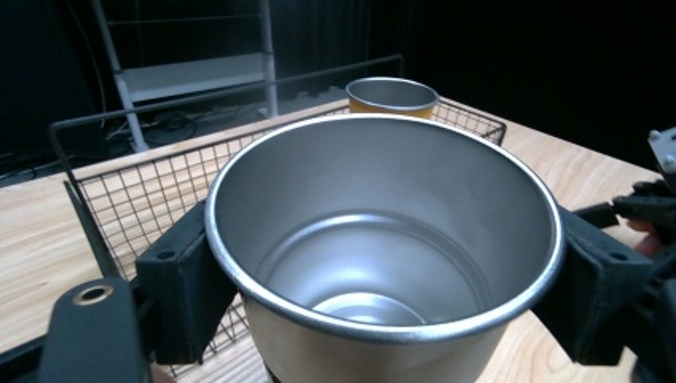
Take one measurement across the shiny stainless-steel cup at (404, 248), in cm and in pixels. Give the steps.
Real size: about 6.4 cm
Edges: (214, 248), (562, 248)
Size in the image = 562 - 214 = 348 px
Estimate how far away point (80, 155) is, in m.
1.436
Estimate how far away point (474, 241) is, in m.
0.098
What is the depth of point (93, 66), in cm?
165.0
